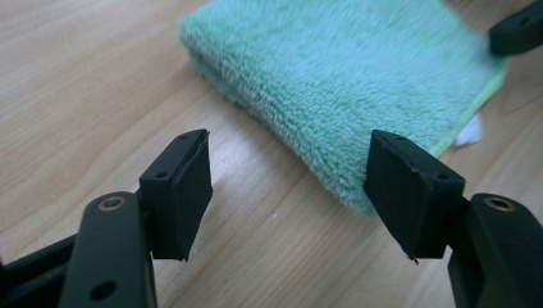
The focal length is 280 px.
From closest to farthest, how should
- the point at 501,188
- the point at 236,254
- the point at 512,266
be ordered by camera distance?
the point at 512,266 → the point at 236,254 → the point at 501,188

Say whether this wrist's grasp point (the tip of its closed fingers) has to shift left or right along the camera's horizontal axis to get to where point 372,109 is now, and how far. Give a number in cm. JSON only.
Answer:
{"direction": "right", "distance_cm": 3.7}

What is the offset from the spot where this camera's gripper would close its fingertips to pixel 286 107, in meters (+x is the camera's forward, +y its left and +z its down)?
(0.014, -0.002, -0.016)

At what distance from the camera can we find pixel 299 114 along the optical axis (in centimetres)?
12.1

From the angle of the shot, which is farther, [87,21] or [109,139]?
[87,21]

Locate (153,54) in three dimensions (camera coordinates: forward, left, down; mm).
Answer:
(146, 63, -53)

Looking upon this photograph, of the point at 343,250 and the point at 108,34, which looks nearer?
the point at 343,250

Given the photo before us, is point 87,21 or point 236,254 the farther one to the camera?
point 87,21

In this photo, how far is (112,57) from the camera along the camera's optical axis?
0.14m

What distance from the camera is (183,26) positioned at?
13.1 cm

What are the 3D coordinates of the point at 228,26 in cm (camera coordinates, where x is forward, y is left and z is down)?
(13.1, 2.0, -6.0)

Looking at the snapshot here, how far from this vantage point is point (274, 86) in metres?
0.12

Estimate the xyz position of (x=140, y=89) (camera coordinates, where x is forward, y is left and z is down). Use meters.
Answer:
(0.139, 0.066, -0.033)

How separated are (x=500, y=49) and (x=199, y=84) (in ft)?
0.49

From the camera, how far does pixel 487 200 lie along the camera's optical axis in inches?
2.68

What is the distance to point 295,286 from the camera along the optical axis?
116mm

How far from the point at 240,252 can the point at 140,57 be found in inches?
4.38

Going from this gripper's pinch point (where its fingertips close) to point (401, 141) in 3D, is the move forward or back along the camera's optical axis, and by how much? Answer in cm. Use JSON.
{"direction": "back", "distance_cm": 1.9}

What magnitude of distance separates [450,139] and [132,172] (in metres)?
0.15

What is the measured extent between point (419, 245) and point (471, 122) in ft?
0.35

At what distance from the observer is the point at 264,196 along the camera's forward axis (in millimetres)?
127

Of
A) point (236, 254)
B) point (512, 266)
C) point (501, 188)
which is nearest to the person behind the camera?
point (512, 266)

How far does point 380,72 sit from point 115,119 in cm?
13.0

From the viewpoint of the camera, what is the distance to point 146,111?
5.33 inches

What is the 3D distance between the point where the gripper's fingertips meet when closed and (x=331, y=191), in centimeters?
3.5

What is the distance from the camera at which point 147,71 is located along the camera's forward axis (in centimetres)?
14.3
